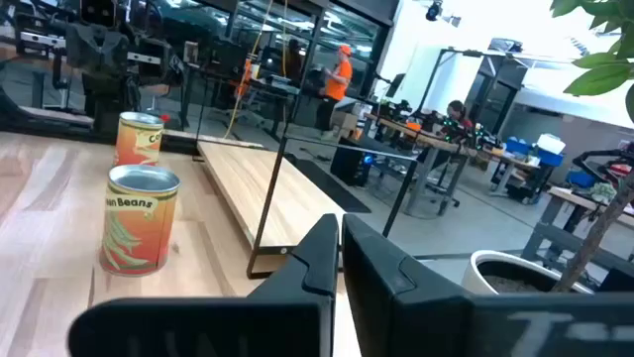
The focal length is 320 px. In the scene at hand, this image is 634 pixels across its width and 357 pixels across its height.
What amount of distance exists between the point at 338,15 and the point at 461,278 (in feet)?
12.837

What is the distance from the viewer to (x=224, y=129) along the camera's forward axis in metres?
3.805

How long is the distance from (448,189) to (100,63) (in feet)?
11.549

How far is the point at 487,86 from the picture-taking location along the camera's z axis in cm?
441.0

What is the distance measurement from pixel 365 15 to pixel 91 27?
16.090ft

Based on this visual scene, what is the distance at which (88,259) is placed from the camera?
1.091 ft

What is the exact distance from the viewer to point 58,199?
1.362 feet

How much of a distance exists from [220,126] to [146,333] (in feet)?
13.204

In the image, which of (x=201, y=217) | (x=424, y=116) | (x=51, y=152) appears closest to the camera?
(x=201, y=217)

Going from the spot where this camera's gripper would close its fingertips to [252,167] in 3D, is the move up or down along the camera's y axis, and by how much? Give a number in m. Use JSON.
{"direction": "up", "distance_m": 0.038}

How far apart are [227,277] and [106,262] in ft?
0.406

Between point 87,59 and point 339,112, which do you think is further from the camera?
point 339,112

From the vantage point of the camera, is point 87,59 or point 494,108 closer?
point 87,59

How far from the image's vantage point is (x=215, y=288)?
0.349m

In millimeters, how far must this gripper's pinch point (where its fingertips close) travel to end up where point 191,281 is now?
294

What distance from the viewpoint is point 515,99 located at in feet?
14.967

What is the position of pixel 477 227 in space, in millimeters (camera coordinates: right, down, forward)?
(1771, 550, 3531)

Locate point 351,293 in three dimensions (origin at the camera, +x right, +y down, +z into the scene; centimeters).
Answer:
(1.0, 3.2, 9.0)

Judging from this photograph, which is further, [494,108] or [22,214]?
[494,108]

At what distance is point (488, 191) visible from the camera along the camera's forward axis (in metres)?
4.873

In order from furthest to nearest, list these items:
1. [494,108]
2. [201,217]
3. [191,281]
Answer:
[494,108] → [201,217] → [191,281]

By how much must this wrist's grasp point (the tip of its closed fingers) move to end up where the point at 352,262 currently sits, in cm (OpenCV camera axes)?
(-0.1, 0.4, -2.2)

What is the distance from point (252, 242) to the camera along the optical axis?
39.5 cm

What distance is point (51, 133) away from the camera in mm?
588

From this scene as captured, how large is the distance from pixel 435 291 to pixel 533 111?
551.3cm

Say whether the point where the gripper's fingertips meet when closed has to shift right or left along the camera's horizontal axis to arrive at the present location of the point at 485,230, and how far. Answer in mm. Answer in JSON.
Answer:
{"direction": "right", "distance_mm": 1830}

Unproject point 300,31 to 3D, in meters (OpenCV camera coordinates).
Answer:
(-0.205, -1.970, 4.381)
